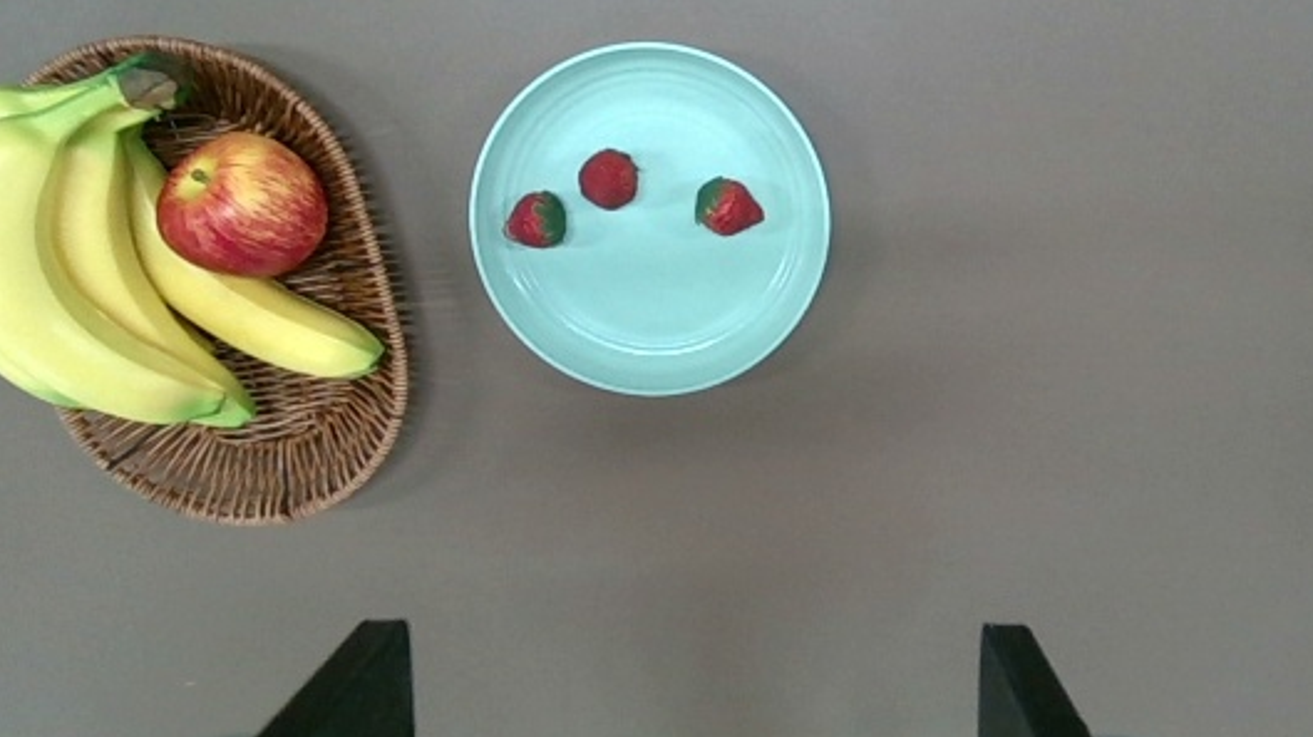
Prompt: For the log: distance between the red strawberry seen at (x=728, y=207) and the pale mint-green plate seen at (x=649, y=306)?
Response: Around 0.085 m.

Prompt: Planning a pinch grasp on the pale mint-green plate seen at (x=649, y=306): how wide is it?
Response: I'd say 0.198 m.

